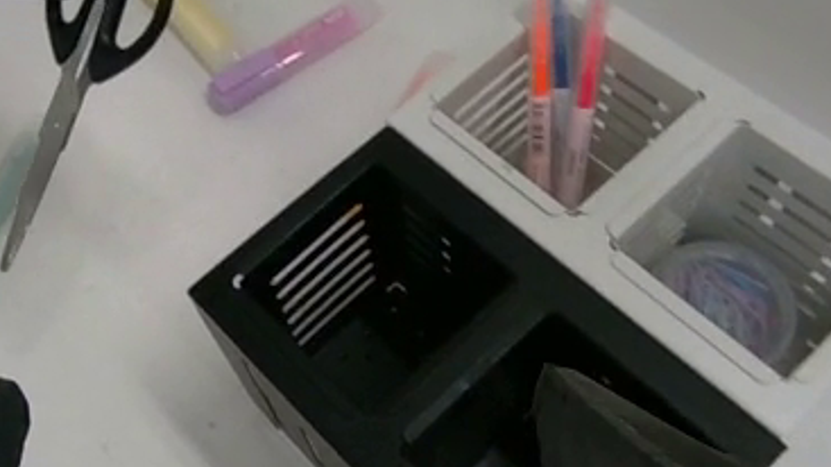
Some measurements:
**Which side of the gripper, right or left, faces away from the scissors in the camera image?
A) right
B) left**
A) right

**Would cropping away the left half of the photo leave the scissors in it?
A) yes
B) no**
B) no

